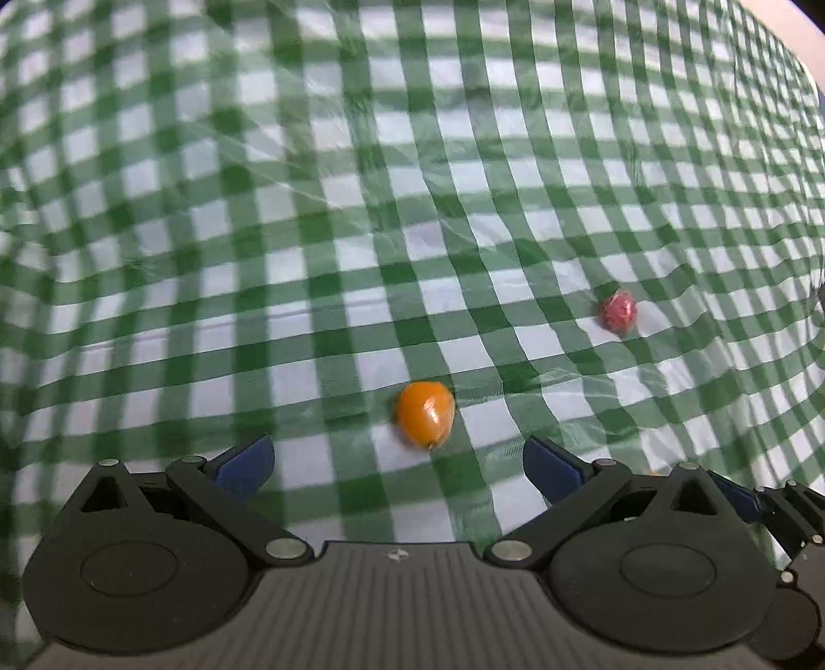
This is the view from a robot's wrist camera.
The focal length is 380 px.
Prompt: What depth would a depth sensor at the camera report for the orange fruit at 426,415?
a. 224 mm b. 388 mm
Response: a

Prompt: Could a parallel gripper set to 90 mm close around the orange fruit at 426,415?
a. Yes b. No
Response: a

